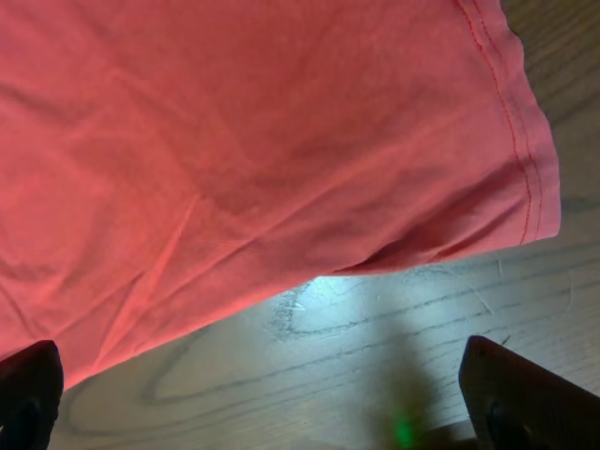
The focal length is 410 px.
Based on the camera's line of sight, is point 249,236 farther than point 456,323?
No

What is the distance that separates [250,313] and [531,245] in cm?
18.1

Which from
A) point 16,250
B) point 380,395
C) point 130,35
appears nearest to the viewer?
point 130,35

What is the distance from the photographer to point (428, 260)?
249 mm

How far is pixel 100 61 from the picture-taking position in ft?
0.710

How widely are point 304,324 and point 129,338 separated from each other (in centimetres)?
12.9

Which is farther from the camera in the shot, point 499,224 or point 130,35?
point 499,224

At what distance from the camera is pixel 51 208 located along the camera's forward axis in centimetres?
25.4

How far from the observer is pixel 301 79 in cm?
21.8

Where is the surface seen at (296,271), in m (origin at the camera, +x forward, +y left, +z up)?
(0.256, 0.003, -0.029)

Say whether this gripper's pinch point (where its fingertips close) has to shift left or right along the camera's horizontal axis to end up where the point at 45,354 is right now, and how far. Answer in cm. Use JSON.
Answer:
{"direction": "left", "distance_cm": 4.6}

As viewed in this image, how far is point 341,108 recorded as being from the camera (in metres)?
0.223

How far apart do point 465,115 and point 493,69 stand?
0.025m

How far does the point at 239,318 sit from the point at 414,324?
120 mm

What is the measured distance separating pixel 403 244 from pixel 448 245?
2.5cm

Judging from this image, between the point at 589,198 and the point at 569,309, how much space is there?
0.246 ft

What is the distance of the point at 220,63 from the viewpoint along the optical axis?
8.48 inches

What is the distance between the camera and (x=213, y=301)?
27.3cm

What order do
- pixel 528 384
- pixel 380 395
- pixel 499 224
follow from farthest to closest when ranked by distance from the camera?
pixel 380 395
pixel 499 224
pixel 528 384

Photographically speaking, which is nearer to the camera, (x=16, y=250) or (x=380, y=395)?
(x=16, y=250)

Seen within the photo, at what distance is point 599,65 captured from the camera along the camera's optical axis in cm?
21.2

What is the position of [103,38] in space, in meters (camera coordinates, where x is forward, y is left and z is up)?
(0.211, 0.108, 0.103)

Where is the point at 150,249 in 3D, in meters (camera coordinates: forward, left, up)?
(0.263, 0.100, -0.016)

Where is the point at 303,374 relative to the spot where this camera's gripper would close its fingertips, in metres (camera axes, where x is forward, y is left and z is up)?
(0.212, -0.012, -0.078)

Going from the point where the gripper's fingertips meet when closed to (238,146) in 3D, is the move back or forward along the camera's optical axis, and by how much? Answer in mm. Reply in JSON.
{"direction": "forward", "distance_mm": 140}

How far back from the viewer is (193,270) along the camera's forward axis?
26.7 cm

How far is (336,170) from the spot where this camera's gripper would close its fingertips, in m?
0.160
